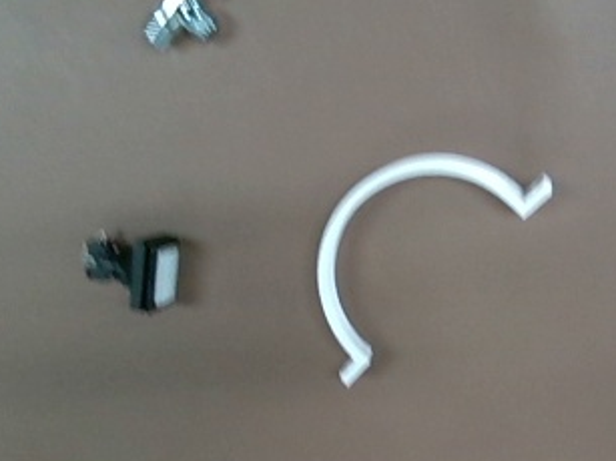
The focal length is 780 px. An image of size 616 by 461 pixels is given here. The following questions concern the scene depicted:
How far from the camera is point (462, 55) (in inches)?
20.03

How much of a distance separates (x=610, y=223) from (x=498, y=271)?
84 millimetres

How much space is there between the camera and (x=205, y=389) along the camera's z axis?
23.35 inches

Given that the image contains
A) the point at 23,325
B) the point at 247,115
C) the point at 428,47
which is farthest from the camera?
the point at 23,325

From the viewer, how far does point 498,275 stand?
531 millimetres

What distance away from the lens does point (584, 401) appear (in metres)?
0.535

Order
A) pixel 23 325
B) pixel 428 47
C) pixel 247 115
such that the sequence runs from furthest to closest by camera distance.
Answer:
pixel 23 325, pixel 247 115, pixel 428 47

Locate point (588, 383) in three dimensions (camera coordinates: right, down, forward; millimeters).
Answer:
(202, 110, 532)

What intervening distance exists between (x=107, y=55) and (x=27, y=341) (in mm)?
221

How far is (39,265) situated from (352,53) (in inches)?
10.78

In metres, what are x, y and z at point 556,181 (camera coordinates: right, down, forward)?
(0.168, -0.034, 0.511)

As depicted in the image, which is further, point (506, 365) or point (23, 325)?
point (23, 325)

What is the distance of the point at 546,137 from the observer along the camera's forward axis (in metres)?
0.507

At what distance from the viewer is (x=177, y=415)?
602 millimetres

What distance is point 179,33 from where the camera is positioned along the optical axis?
544mm

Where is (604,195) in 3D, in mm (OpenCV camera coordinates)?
(200, -25, 506)

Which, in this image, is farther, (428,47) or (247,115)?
(247,115)

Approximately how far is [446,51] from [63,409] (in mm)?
390

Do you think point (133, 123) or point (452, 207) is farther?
point (133, 123)

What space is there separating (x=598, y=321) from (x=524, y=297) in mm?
56

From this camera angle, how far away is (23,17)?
1.853ft

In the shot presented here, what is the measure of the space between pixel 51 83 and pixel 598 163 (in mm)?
374

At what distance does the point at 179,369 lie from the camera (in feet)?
1.948
